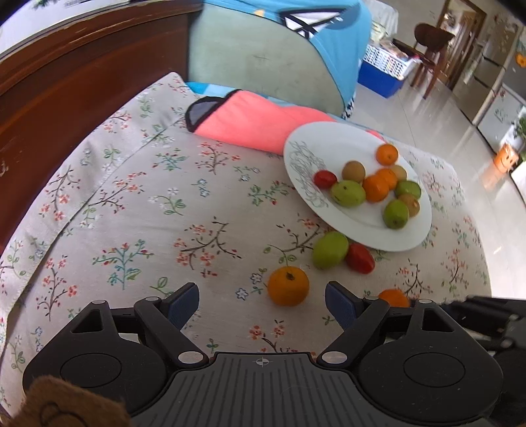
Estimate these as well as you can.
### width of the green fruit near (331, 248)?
I'd say 1.0 inches.

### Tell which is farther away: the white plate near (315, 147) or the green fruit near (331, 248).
The white plate sits farther back.

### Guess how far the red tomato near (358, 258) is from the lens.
About 7.9 inches.

